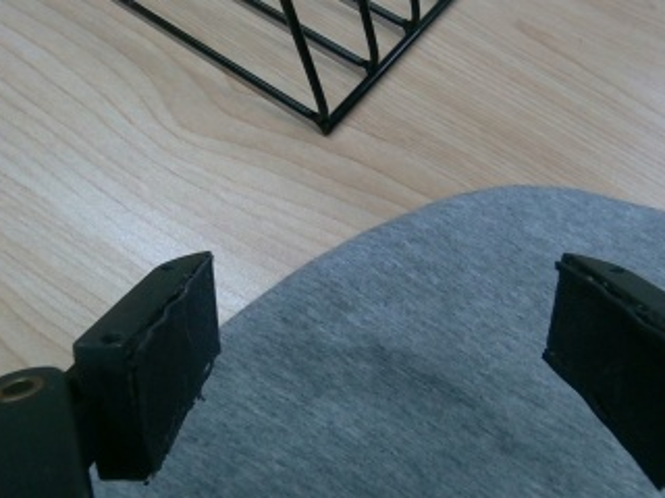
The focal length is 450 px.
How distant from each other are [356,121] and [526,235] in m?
0.072

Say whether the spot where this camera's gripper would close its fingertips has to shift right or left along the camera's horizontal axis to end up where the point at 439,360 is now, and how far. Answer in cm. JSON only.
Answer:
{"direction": "right", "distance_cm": 1.9}

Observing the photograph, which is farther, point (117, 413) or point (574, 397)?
point (574, 397)

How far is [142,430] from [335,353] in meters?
0.068

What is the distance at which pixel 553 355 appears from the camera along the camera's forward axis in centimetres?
9.2

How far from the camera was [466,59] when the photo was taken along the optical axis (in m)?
0.184

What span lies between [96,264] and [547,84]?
0.593 feet

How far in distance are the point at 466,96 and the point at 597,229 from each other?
7.0 centimetres

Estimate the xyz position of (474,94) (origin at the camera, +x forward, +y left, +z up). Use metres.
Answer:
(0.177, -0.056, 0.061)

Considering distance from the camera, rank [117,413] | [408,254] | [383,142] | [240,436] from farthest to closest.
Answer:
[383,142], [408,254], [240,436], [117,413]

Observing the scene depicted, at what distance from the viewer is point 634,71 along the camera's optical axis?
0.625 ft

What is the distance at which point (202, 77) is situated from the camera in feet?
0.554

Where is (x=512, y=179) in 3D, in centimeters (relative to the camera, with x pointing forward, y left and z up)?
(16.1, -6.5, 2.5)

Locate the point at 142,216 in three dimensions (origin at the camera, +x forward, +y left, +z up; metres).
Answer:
(0.144, 0.060, 0.010)

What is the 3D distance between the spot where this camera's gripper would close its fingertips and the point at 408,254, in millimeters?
28

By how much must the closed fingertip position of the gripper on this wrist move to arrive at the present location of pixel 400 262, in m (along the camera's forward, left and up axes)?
(0.024, -0.009, 0.002)

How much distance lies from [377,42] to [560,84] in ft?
0.256

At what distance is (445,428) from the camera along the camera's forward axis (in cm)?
12.1

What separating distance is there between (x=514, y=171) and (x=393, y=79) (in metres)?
0.058

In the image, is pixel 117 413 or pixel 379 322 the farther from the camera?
pixel 379 322

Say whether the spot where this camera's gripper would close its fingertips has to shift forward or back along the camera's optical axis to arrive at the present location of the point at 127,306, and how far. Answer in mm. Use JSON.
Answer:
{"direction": "back", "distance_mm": 41}

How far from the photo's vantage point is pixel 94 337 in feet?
0.204

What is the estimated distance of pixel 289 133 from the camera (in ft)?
0.530

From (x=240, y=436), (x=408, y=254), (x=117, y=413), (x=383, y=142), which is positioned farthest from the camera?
(x=383, y=142)

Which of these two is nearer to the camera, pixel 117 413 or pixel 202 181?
pixel 117 413

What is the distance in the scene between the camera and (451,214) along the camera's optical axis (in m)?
0.144

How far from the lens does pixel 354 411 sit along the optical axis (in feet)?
0.397
